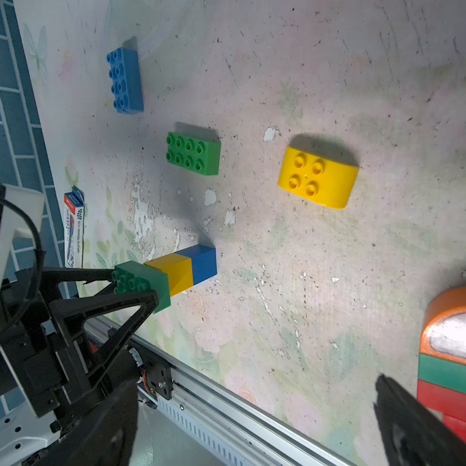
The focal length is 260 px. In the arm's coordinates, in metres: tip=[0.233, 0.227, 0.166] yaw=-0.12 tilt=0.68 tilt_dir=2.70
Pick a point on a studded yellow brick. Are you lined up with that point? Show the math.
Studded yellow brick: at (318, 178)
Going straight down, the gripper lands at: (367, 266)
Offset right in the image ≈ -0.037 m
Offset up in the image ≈ 0.065 m
Image right, in the arm's axes = (cos(yaw), sin(yaw)) = (cos(-0.12), sin(-0.12)) = (0.993, -0.120)
Image up, in the arm's axes = (-sin(yaw), cos(yaw)) = (0.120, 0.993)
Move = offset right * image right + offset up * image up = -0.037 * (0.993, -0.120) + 0.065 * (0.120, 0.993) = (-0.029, 0.069) m
Goal = tip + move = (0.233, 0.227) + (-0.029, 0.069) = (0.204, 0.296) m
Distance to move = sqrt((-0.029)^2 + 0.069^2) = 0.075 m
Lined up (within 0.02 m)? 0.075 >= 0.02, so no
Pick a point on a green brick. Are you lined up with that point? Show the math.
Green brick: at (193, 154)
Going straight down, the gripper lands at: (367, 266)
Offset right in the image ≈ -0.176 m
Offset up in the image ≈ 0.083 m
Image right, in the arm's axes = (cos(yaw), sin(yaw)) = (cos(-0.12), sin(-0.12)) = (0.993, -0.120)
Image up, in the arm's axes = (-sin(yaw), cos(yaw)) = (0.120, 0.993)
Move = offset right * image right + offset up * image up = -0.176 * (0.993, -0.120) + 0.083 * (0.120, 0.993) = (-0.165, 0.104) m
Goal = tip + move = (0.233, 0.227) + (-0.165, 0.104) = (0.068, 0.331) m
Distance to move = sqrt((-0.165)^2 + 0.104^2) = 0.195 m
Lined up (within 0.02 m)? 0.195 >= 0.02, so no
